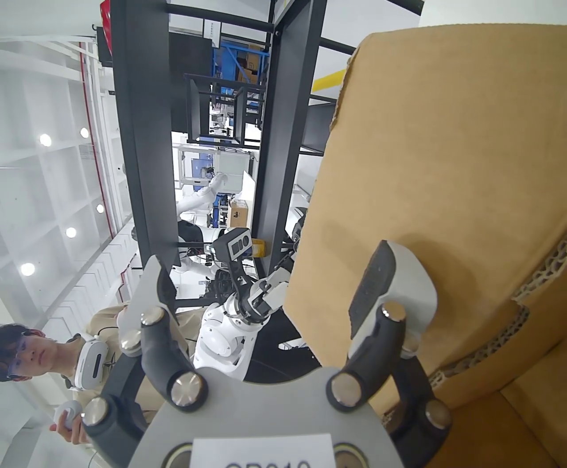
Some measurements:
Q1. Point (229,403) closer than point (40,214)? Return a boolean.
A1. True

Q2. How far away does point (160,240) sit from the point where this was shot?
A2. Roughly 60.4 cm

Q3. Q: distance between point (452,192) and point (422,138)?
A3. Roughly 2.9 cm

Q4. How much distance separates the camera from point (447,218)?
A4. Roughly 9.0 cm

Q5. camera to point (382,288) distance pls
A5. Roughly 7.8 cm

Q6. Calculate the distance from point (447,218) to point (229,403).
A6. Roughly 10.8 cm

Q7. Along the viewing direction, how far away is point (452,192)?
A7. Roughly 8.8 cm

